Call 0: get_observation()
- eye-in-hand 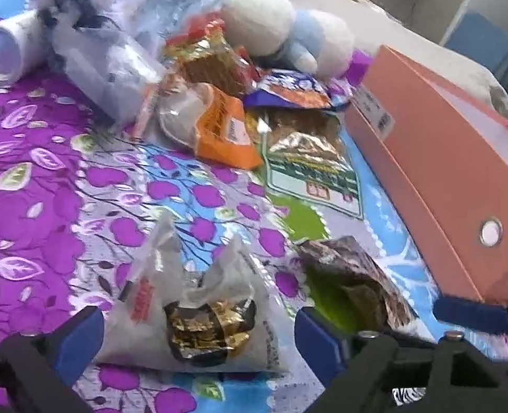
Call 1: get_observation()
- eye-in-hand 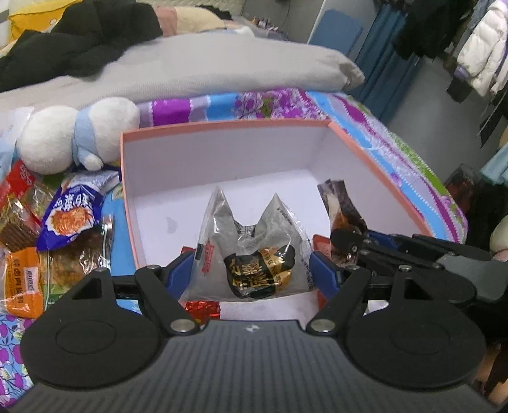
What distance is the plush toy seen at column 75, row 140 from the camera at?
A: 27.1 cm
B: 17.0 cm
A: 27.1 cm
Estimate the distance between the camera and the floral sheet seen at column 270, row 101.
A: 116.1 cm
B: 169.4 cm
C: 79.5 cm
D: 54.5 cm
D: 54.5 cm
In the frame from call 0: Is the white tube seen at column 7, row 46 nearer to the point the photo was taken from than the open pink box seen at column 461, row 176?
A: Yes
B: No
A: Yes
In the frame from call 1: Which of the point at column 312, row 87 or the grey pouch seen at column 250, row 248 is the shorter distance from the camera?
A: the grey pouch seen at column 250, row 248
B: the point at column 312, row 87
A: the grey pouch seen at column 250, row 248
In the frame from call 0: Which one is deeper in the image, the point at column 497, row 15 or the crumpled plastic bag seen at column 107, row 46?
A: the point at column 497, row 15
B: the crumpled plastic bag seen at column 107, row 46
A: the point at column 497, row 15
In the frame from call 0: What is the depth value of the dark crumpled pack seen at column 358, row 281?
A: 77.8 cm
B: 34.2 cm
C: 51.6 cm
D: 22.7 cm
D: 22.7 cm
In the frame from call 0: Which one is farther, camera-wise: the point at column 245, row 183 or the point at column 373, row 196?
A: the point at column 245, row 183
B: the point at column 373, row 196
B: the point at column 373, row 196
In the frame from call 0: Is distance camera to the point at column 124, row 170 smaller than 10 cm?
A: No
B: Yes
A: No
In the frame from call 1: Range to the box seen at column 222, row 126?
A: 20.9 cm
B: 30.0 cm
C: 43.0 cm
B: 30.0 cm
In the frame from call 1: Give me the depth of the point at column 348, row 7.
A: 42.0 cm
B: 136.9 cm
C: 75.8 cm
B: 136.9 cm
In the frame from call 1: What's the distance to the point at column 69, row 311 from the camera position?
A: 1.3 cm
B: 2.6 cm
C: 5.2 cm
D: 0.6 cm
C: 5.2 cm
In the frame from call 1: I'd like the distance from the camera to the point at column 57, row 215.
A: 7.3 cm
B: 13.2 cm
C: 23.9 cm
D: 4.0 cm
C: 23.9 cm
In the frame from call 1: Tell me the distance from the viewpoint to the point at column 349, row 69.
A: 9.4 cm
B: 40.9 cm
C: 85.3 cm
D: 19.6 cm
C: 85.3 cm
